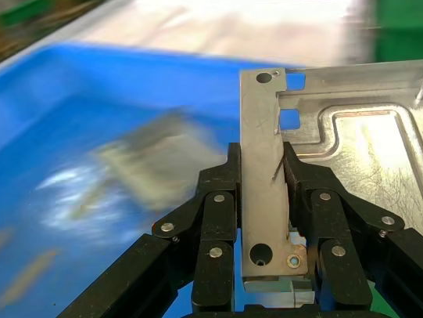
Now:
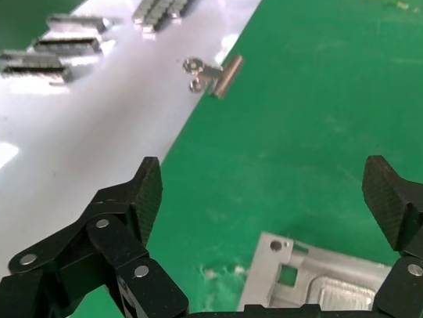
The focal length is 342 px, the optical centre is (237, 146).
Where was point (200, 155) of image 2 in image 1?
out of view
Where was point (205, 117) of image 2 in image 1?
out of view
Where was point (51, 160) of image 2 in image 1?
out of view
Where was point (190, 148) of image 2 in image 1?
out of view
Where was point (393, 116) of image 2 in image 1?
out of view
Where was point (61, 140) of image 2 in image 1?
out of view
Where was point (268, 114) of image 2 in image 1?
out of view
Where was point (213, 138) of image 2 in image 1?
out of view
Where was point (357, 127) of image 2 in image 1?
out of view
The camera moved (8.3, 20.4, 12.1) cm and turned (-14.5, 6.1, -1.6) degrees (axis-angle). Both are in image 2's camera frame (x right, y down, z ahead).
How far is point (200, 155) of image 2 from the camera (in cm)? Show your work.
Match in image 1: out of view, so can't triangulate
Depth ≈ 32.8 cm
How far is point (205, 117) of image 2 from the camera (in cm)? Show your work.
Match in image 1: out of view, so can't triangulate
Depth ≈ 35.8 cm
